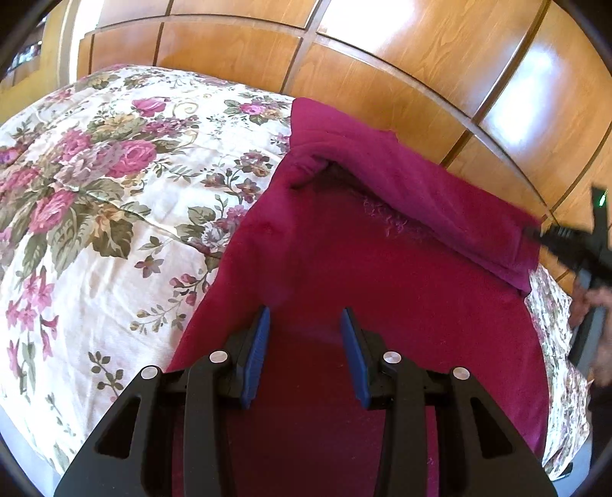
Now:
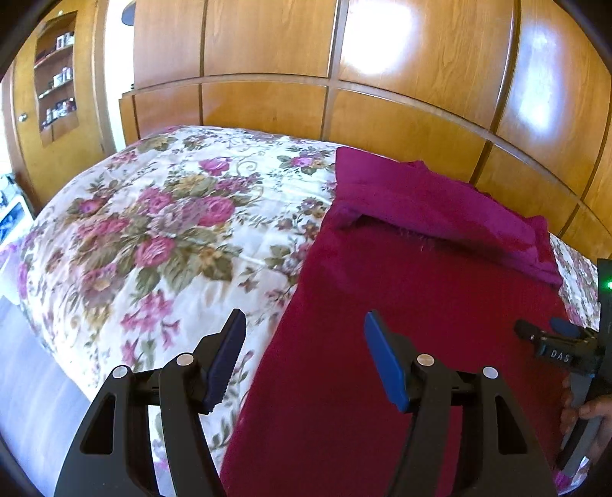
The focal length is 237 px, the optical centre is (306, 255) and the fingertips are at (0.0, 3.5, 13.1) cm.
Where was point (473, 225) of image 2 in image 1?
[451, 205]
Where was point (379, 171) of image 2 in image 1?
[347, 125]
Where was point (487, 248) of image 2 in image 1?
[462, 237]
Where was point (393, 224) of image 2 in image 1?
[362, 186]
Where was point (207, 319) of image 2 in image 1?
[89, 317]
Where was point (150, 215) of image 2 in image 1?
[62, 163]
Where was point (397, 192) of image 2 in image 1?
[369, 149]
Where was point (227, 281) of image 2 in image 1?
[120, 258]
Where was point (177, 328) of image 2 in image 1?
[56, 328]
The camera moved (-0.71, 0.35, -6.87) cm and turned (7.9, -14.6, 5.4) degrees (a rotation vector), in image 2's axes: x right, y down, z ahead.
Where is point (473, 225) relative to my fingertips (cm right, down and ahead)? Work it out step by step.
Match in image 1: (451, 205)
Lens distortion: too large to triangulate
Depth ≈ 25.8 cm
Right of the camera ≈ 22.5 cm
Down from the camera ≈ -4.0 cm
Offset = (right, down, depth) − fingertips = (22.5, -4.0, 25.8) − (0.0, 3.5, 13.1) = (22.5, -7.5, 12.7) cm
Would the fingertips close on that exact spot? no
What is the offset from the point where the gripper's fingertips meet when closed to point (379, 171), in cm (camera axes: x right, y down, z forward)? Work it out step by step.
Match in image 1: (347, 125)
Lens distortion: too large to triangulate
Depth ≈ 31.5 cm
Right of the camera ≈ 10.6 cm
Down from the camera ≈ -12.1 cm
Offset = (right, down, depth) − fingertips = (10.6, -12.1, 31.5) − (0.0, 3.5, 13.1) = (10.6, -15.6, 18.4) cm
Would the fingertips close on that exact spot? no
